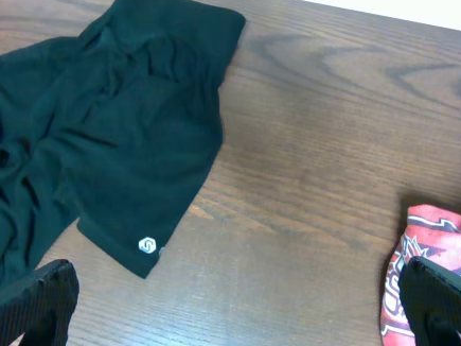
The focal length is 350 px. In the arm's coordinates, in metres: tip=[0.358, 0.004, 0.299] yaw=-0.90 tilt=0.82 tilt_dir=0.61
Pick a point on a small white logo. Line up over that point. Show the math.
Small white logo: pixel (146, 244)
Spot straight below the gripper: (222, 284)
Offset right in the image ≈ -0.085 m
Offset up in the image ≈ 0.042 m
Image right, in the arm's axes = (cos(yaw), sin(yaw)) = (cos(-0.90), sin(-0.90)) = (0.622, -0.783)
Image up, in the arm's axes = (-sin(yaw), cos(yaw)) = (0.783, 0.622)
Move = offset right · image right + offset up · image up = -0.085 · (0.622, -0.783) + 0.042 · (0.783, 0.622) = (-0.020, 0.093) m
New position = tip + move = (0.358, 0.004) + (-0.020, 0.093) = (0.338, 0.097) m
Distance to move = √((-0.020)² + 0.093²) = 0.095 m
Lined up already (within 0.02 m)? 0.095 ≥ 0.02, so no
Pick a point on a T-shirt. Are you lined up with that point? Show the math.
T-shirt: pixel (78, 117)
Spot straight below the gripper: (222, 284)
Offset right in the image ≈ -0.185 m
Offset up in the image ≈ 0.197 m
Image right, in the arm's axes = (cos(yaw), sin(yaw)) = (cos(-0.90), sin(-0.90)) = (0.622, -0.783)
Image up, in the arm's axes = (-sin(yaw), cos(yaw)) = (0.783, 0.622)
Move = offset right · image right + offset up · image up = -0.185 · (0.622, -0.783) + 0.197 · (0.783, 0.622) = (0.039, 0.267) m
New position = tip + move = (0.358, 0.004) + (0.039, 0.267) = (0.397, 0.271) m
Distance to move = √(0.039² + 0.267²) = 0.270 m
Lined up (within 0.02 m)? 0.270 ≥ 0.02, so no
